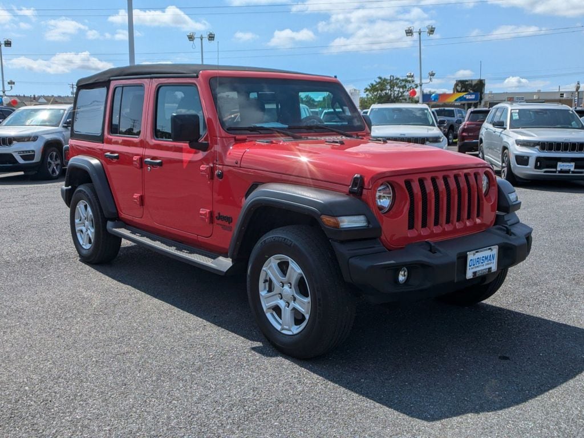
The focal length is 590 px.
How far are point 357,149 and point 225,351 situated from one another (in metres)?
1.66

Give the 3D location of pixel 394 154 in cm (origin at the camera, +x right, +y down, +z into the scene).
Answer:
(69, -43, 397)

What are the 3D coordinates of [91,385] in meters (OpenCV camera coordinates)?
(-1.17, 0.97, 3.47)

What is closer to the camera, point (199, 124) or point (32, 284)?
point (199, 124)

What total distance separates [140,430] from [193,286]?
8.19 ft

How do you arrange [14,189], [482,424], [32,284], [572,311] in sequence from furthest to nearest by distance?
[14,189], [32,284], [572,311], [482,424]

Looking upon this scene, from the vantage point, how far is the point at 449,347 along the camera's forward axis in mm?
4020

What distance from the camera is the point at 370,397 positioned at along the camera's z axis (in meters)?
3.33

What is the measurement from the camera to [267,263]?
3.91 meters

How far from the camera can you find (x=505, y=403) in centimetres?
325

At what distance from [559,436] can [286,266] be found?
6.01 ft

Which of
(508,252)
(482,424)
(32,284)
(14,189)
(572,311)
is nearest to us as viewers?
(482,424)

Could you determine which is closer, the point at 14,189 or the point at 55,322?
the point at 55,322

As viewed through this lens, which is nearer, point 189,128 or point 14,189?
point 189,128

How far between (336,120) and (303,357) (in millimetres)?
2395

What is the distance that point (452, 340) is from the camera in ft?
13.6

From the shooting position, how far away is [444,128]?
51.1 feet

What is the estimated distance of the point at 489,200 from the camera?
416 centimetres

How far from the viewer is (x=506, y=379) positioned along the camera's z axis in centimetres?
354

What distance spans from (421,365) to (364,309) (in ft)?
3.63

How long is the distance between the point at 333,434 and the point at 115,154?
12.0 feet

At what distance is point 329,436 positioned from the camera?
2941mm

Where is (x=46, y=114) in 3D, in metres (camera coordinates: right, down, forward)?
(-6.01, -2.55, 14.57)
